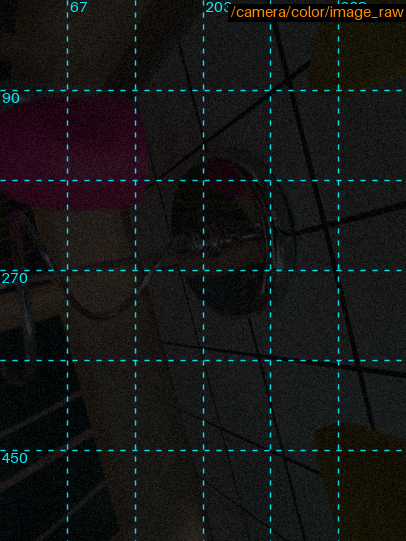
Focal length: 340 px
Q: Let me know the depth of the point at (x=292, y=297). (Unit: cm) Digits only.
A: 26.2
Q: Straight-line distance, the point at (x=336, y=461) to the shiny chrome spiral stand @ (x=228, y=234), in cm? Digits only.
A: 21.1
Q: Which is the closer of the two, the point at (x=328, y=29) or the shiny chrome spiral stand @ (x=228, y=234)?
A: point at (x=328, y=29)
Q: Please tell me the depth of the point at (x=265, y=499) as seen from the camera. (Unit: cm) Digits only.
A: 35.3
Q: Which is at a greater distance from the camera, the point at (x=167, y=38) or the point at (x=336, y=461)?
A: point at (x=167, y=38)
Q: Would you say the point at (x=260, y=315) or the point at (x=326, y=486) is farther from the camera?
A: point at (x=260, y=315)
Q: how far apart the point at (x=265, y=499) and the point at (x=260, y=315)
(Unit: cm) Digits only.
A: 21.2
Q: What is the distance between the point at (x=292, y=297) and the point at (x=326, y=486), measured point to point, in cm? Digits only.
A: 18.5
